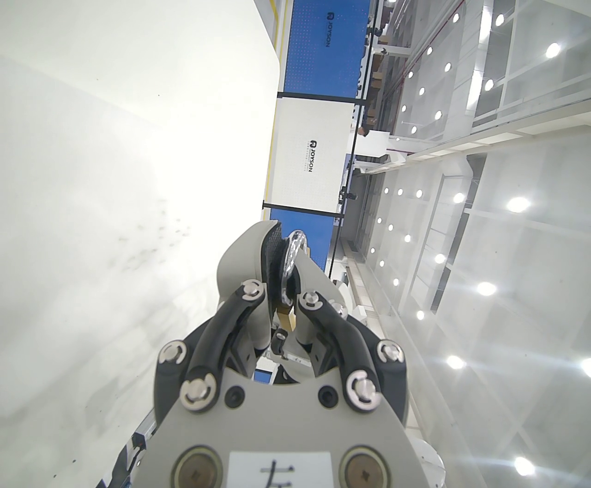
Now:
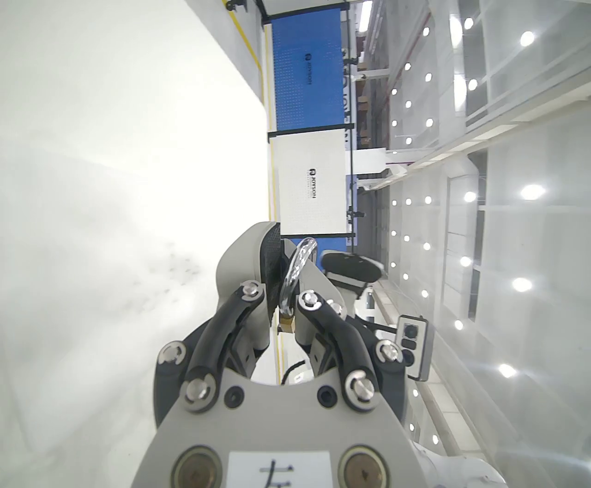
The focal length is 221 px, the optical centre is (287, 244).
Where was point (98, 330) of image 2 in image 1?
[77, 286]
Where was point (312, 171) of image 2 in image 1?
[313, 143]
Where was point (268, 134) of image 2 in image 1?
[278, 94]
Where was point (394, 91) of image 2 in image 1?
[410, 74]
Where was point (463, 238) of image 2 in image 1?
[442, 236]
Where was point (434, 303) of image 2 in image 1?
[402, 292]
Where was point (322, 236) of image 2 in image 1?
[312, 212]
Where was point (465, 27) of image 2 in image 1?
[496, 23]
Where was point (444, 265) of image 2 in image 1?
[419, 259]
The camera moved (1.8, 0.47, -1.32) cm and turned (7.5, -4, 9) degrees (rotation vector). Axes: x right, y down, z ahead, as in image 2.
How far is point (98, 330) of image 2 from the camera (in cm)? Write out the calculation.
Match in image 1: (77, 286)
Lens distortion: too large to triangulate
Estimated depth ≈ 17.2 cm
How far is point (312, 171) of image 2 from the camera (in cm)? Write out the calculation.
Match in image 1: (313, 143)
Lens distortion: small
With the camera's turn undone = (313, 143) rotated by (-7.5, 4, -9) degrees = (314, 172)
Disparity in x = 314 - 312 = 2 px, too small to triangulate
Estimated depth ≈ 292.2 cm
